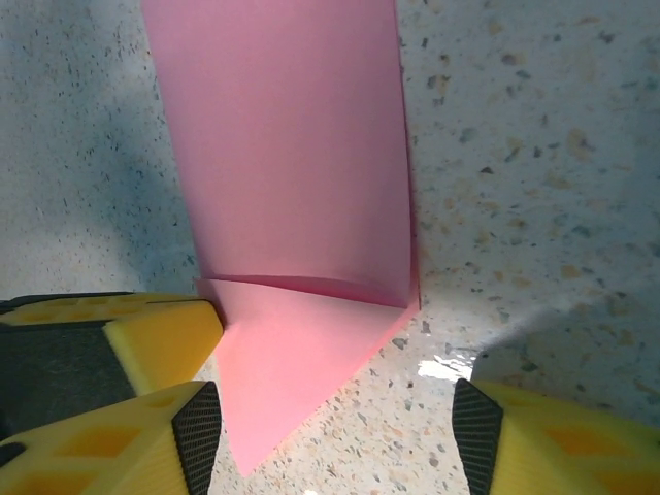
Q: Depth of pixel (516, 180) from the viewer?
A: It's 7.8 centimetres away.
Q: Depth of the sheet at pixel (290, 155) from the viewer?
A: It's 11.4 centimetres away.
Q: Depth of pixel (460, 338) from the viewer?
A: It's 9.4 centimetres away.
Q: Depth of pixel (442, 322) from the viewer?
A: It's 9.6 centimetres away.
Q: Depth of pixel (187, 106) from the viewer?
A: It's 14.0 centimetres away.
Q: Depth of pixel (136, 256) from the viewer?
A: It's 19.8 centimetres away.
